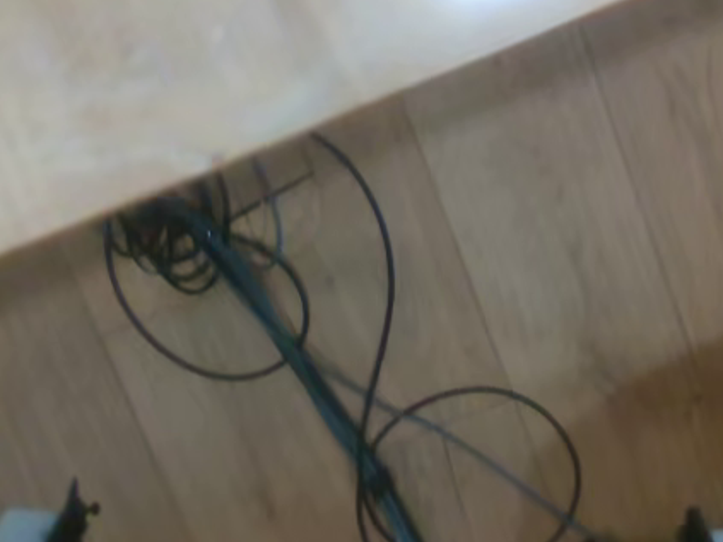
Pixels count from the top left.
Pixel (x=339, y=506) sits 114.5 centimetres from the camera.
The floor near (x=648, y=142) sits 106.5 centimetres from the camera.
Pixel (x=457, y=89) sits 106.1 centimetres from the camera.
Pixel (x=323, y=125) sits 33.5 centimetres from the camera.
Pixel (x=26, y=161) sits 33.3 centimetres from the camera.
